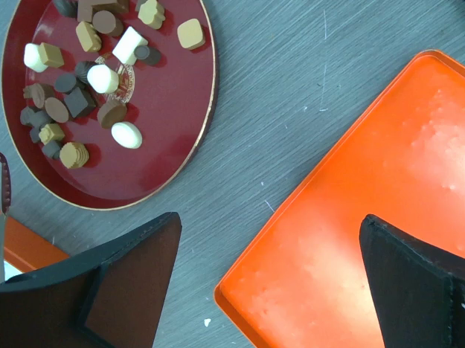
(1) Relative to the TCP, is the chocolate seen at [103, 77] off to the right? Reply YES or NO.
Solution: NO
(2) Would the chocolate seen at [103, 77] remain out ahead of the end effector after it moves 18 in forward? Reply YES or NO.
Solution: NO
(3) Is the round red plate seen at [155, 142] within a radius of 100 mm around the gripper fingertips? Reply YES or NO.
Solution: NO
